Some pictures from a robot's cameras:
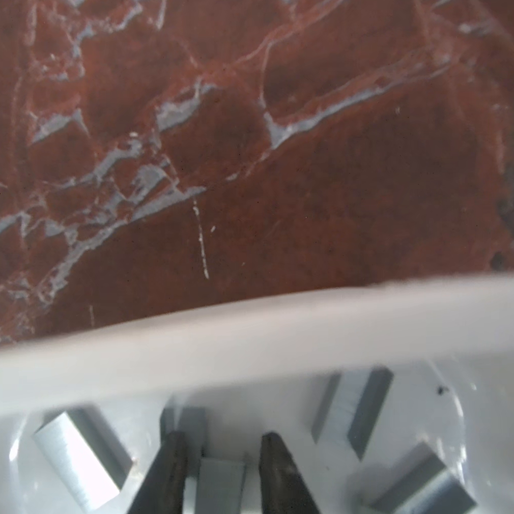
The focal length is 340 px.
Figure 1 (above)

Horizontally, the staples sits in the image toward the left.
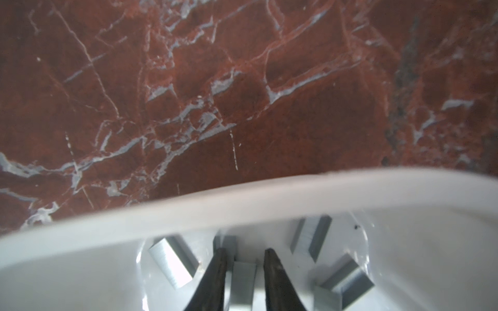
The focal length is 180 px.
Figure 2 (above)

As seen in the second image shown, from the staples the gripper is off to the right.
